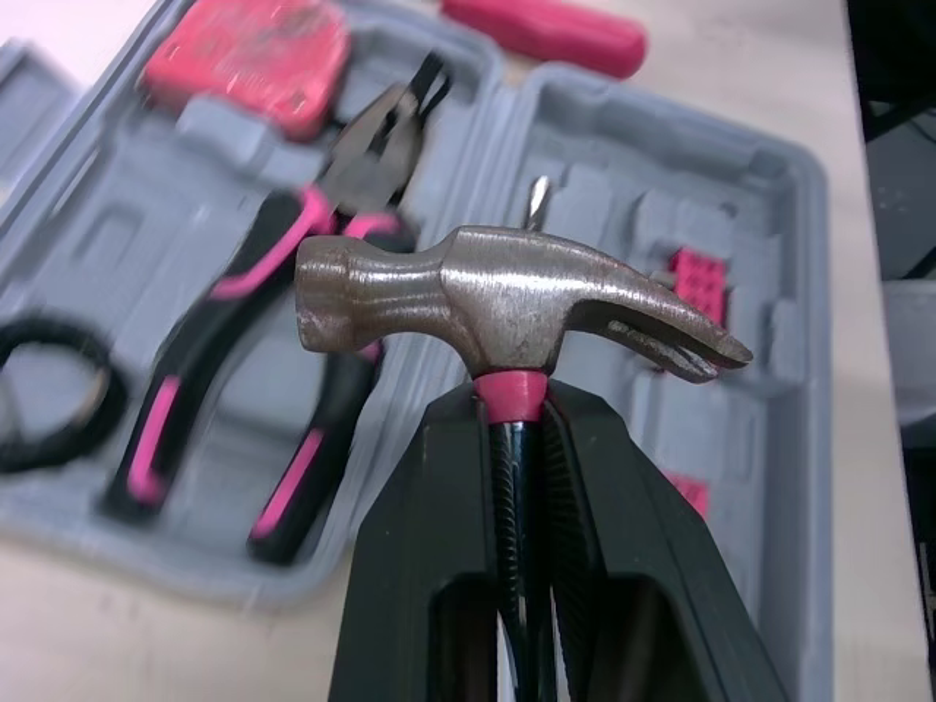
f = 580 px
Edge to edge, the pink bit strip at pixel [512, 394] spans 1.0 cm.
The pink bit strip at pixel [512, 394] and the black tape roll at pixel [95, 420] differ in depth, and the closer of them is the pink bit strip.
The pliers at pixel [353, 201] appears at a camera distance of 18.7 cm.
